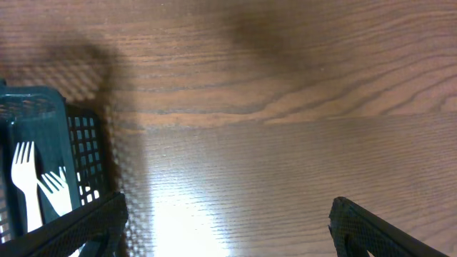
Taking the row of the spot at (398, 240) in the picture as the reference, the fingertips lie above it.
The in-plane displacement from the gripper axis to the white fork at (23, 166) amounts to 0.224 m to the left and 0.073 m down.
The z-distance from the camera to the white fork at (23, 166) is 0.252 m.
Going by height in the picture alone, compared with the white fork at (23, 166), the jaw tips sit lower.
